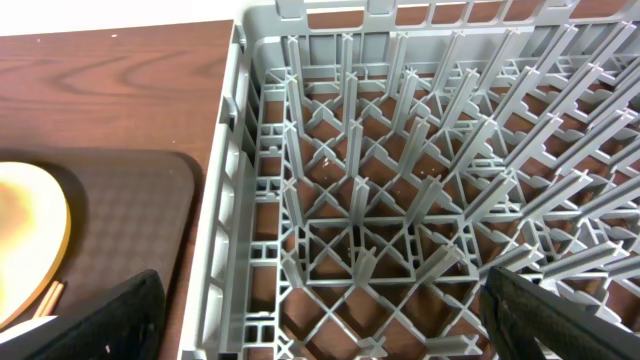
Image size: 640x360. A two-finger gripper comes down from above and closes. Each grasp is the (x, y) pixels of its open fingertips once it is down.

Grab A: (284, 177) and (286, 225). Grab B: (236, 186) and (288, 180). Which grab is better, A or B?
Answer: A

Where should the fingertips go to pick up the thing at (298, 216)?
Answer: [[271, 201], [311, 191]]

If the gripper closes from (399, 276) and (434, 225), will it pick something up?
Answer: No

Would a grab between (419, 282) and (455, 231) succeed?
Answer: Yes

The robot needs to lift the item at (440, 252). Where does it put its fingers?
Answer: [[437, 226], [446, 293]]

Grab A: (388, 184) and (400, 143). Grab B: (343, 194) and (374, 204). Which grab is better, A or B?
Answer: B

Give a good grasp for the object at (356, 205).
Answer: [[344, 205], [375, 192]]

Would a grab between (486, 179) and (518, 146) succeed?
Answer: No

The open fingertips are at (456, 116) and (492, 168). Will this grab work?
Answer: Yes

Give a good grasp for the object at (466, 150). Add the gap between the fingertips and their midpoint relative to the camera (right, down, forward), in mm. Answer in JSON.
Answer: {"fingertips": [[443, 126], [507, 157]], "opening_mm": 59, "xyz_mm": [139, -32, 285]}

